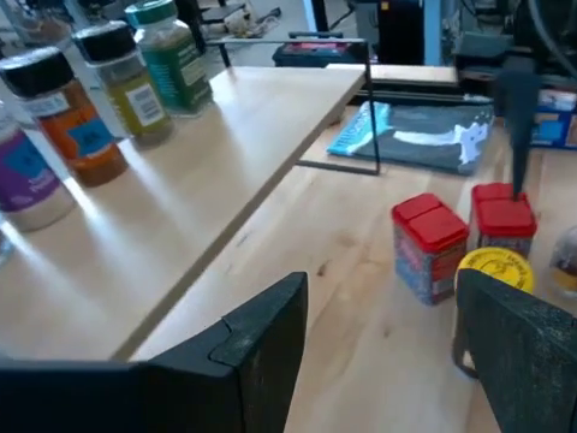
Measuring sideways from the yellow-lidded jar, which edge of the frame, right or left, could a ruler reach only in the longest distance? Left.
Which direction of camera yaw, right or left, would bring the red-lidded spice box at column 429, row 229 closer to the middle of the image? Right.
